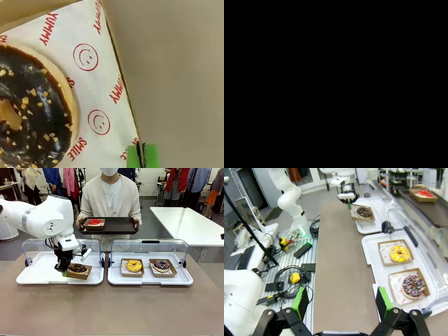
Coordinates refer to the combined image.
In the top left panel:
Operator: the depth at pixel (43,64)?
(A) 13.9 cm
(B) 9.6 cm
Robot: (A)
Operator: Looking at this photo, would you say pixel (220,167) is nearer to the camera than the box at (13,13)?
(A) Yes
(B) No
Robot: (B)
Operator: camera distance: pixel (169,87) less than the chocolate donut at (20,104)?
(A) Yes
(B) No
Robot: (B)
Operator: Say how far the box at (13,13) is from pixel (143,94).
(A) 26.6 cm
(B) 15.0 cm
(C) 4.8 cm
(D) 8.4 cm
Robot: (B)
